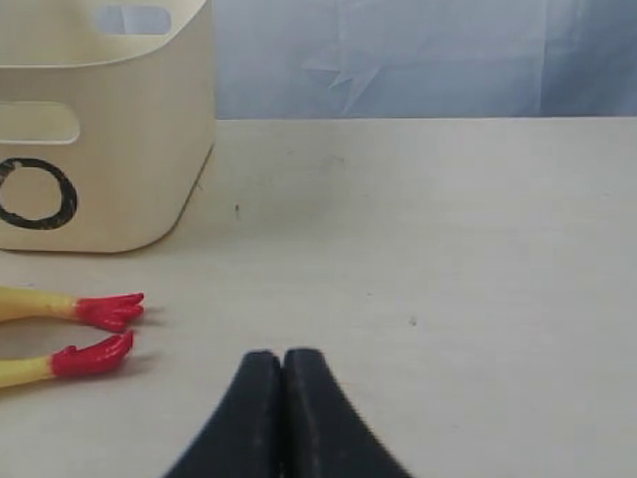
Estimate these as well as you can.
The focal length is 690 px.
Given pixel (133,383) and pixel (266,128), the farther one from the lens is pixel (266,128).
In the depth comparison of pixel (445,399) and pixel (583,220), the closer one is pixel (445,399).
The range from the camera to pixel (629,66) is 75cm.
In this image, the depth of pixel (271,342) is roughly 41cm.
From the viewpoint of this photo, pixel (590,328) is 42cm away.
Measured in 3D, the distance from pixel (133,383) to pixel (271,342) is 8cm.
